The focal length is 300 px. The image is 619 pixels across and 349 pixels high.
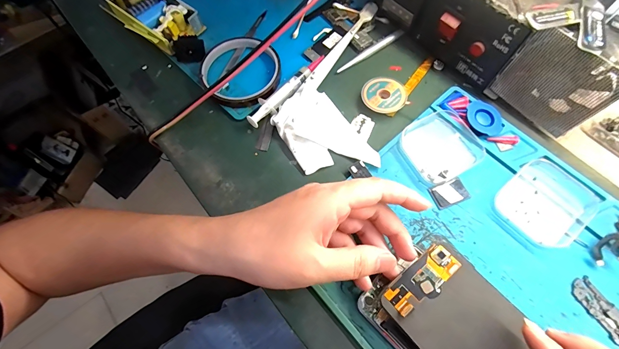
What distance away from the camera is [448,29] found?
0.951 ft

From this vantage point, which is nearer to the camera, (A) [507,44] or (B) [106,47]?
(A) [507,44]

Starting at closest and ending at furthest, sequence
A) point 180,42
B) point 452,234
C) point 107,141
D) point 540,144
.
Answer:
point 452,234 < point 540,144 < point 180,42 < point 107,141

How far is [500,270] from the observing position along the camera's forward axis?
0.806ft

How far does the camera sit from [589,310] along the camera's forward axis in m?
0.231

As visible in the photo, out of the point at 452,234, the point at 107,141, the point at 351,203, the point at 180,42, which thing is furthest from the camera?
the point at 107,141

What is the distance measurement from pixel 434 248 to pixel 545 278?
10.2 cm

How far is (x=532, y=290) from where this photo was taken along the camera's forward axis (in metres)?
0.239

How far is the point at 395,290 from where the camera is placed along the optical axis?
0.725 feet

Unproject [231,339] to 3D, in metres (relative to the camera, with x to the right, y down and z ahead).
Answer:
(-0.108, 0.227, 0.408)

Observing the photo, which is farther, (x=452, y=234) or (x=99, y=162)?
(x=99, y=162)

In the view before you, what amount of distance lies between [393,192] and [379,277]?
7.6 cm

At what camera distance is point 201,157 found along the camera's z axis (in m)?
0.294

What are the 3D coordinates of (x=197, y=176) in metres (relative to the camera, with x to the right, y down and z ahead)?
(-0.106, 0.002, 0.281)

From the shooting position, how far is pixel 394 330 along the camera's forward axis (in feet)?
0.734

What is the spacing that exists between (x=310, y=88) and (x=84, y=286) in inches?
11.24

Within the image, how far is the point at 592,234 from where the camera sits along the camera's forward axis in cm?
25.3

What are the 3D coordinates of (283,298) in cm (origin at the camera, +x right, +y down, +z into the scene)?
(-2.1, 10.0, 24.0)

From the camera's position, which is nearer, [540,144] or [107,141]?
[540,144]

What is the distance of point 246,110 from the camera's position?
310 mm

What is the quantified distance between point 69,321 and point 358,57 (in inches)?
46.69

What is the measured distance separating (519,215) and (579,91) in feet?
0.383

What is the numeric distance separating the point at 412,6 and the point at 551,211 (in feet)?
0.767
